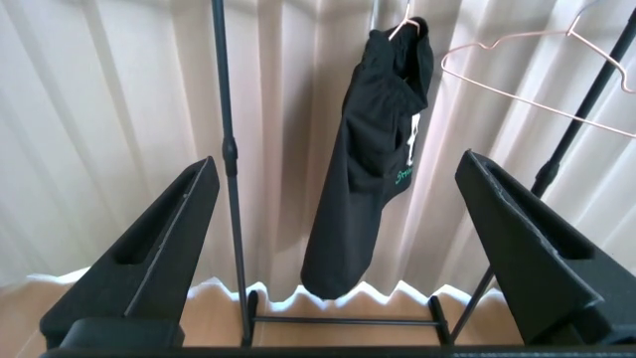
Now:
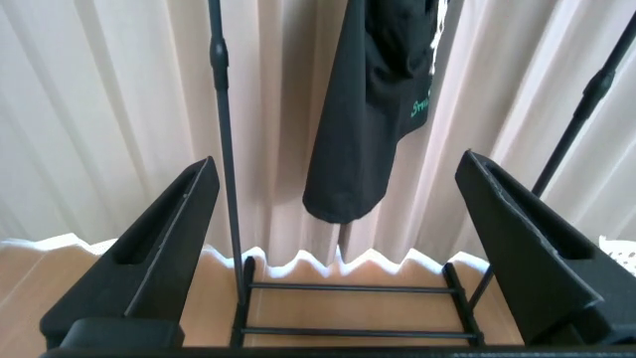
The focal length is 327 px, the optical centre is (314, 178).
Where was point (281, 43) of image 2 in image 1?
[281, 125]
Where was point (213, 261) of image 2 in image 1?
[219, 294]
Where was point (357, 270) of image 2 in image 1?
[350, 303]
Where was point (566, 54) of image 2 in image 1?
[530, 127]
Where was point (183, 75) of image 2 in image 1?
[195, 146]
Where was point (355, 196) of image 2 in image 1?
[342, 278]
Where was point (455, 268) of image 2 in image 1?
[440, 300]
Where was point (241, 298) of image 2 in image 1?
[246, 331]
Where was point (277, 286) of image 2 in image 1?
[278, 320]
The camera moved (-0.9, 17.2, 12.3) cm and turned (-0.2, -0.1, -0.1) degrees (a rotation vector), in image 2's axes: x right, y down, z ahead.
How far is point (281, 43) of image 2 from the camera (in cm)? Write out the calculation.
Same point in image 1: (281, 125)
Lens distortion: small
With the camera's turn undone = (281, 125) rotated by (0.2, 0.1, 0.1) degrees = (282, 124)
Shift in y = 124 - 43 = 81 px
Pixels from centre = 124 - 178 = -54 px
Depth = (focal length * move down - pixels from centre * move ahead) / shift = (327 * 17.2 - (-54) * 12.3) / 81 = (5624.4 - (-664.2)) / 81 = 6288.6 / 81 = 77.6 cm
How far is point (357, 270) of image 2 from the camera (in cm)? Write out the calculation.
Same point in image 1: (350, 303)
Lens distortion: small
With the camera's turn undone = (350, 303) rotated by (0.2, 0.1, 0.1) degrees = (350, 302)
Shift in y = 302 - 270 = 32 px
Pixels from centre = 302 - 178 = 124 px
Depth = (focal length * move down - pixels from centre * move ahead) / shift = (327 * 17.2 - 124 * 12.3) / 32 = (5624.4 - 1525.2) / 32 = 4099.2 / 32 = 128.1 cm
